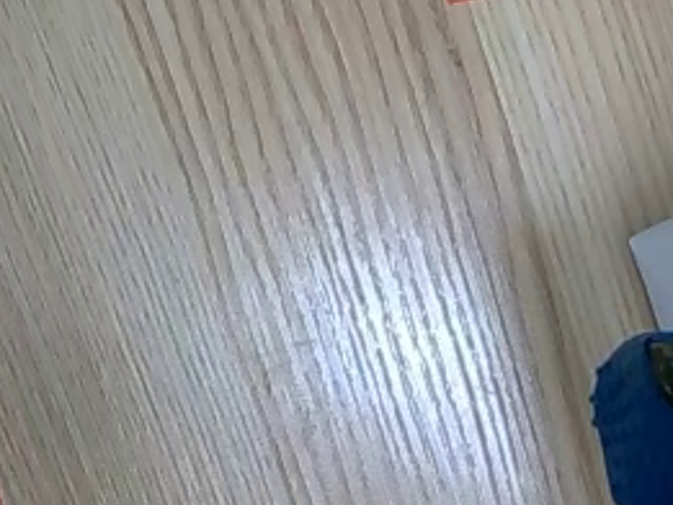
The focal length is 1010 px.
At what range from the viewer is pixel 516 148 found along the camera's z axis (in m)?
0.245

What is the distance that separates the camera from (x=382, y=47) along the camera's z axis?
9.25 inches

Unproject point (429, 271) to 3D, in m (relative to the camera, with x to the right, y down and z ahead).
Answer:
(0.021, 0.005, 0.236)

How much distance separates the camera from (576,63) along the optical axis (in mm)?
252

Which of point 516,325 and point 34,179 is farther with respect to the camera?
point 516,325

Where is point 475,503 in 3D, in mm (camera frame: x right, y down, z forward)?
(33, 59, 236)

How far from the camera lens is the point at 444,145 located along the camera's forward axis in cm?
23.9

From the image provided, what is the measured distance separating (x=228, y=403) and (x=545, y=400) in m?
0.078

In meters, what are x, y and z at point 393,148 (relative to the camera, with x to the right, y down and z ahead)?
(0.013, -0.023, 0.235)

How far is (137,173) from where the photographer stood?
0.214m

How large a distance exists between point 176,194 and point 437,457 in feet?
0.279

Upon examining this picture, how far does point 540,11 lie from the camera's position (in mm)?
250

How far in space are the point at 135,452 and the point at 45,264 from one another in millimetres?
44

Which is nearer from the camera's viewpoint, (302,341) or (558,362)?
(302,341)

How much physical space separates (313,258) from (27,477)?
0.254ft

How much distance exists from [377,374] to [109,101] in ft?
0.276

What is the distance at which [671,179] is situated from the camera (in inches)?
10.24

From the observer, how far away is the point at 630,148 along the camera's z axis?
0.256m

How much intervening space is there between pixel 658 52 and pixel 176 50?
122 mm

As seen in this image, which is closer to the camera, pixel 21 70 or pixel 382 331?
pixel 21 70

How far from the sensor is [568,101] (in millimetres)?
251
